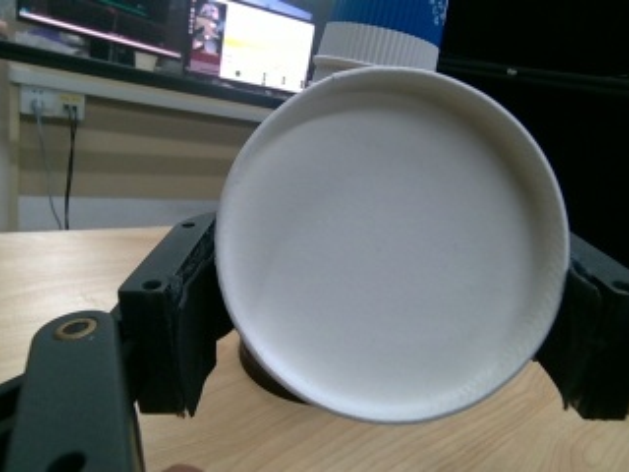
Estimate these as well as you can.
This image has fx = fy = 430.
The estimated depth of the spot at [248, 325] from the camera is 8.0 cm.
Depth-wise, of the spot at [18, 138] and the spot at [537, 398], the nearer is the spot at [537, 398].
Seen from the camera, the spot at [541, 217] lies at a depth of 8.2 cm.
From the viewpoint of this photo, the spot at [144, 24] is 173.4 cm away.
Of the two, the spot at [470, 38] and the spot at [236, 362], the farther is the spot at [470, 38].
